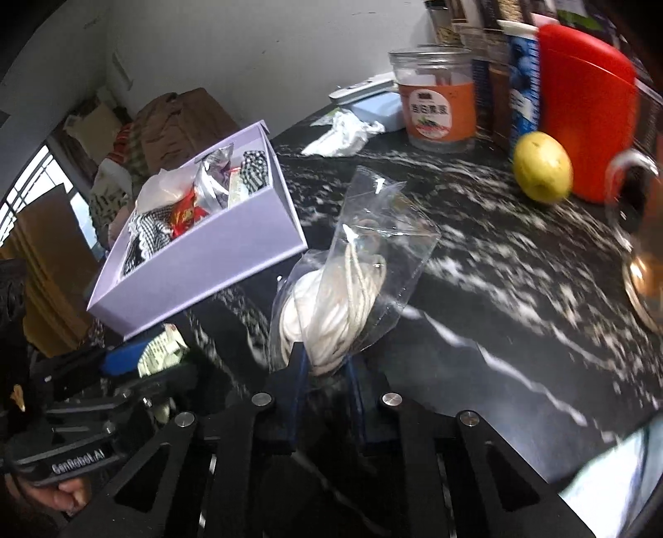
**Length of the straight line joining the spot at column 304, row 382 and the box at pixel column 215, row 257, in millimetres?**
124

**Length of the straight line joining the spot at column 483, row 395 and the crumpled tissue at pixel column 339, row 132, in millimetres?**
332

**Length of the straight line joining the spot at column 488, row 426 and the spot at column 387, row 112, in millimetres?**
324

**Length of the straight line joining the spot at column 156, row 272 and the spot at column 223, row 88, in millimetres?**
872

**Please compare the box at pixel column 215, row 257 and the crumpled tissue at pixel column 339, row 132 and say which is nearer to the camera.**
box

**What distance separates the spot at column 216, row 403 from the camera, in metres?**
0.138

